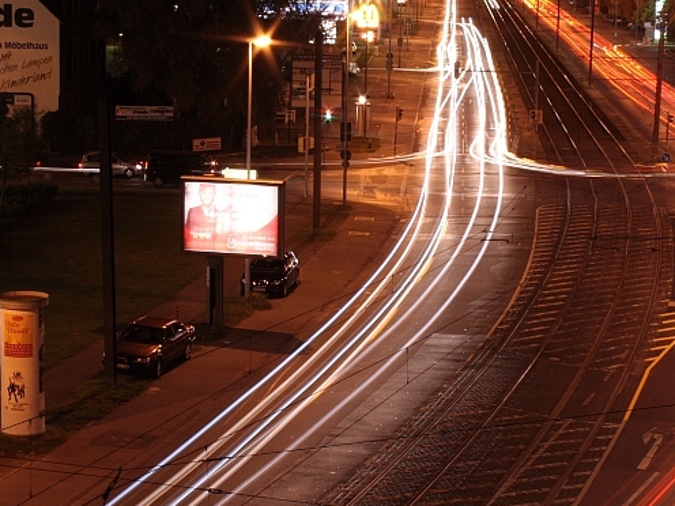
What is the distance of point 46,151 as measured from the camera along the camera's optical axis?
2383 inches

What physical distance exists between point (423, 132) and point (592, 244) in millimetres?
29455

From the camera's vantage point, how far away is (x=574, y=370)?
31358 mm

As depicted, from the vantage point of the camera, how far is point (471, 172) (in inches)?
2442

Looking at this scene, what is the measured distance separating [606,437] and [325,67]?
43624 millimetres

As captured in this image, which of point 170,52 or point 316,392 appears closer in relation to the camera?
point 316,392

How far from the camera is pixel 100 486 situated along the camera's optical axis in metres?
24.1

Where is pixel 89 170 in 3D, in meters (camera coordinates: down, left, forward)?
(-3.77, 11.34, 61.73)

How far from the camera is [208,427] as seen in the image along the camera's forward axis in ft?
90.2

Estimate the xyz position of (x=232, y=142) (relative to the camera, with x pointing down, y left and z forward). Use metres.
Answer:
(-5.69, 5.40, 68.88)

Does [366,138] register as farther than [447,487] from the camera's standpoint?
Yes

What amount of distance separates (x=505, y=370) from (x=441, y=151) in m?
37.6

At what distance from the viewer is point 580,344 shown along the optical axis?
1324 inches

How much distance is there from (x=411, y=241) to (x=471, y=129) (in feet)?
94.7

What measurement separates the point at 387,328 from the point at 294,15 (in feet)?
140

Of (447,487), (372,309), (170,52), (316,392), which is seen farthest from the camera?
(170,52)

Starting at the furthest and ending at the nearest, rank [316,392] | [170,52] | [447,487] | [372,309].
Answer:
[170,52] > [372,309] > [316,392] > [447,487]

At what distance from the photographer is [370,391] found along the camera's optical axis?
30137 millimetres

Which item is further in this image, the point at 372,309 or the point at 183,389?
the point at 372,309

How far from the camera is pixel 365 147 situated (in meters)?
69.5

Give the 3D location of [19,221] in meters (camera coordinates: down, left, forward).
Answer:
(-1.16, 11.46, 48.94)

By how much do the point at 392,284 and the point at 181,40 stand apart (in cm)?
2953

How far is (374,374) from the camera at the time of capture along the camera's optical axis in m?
31.3
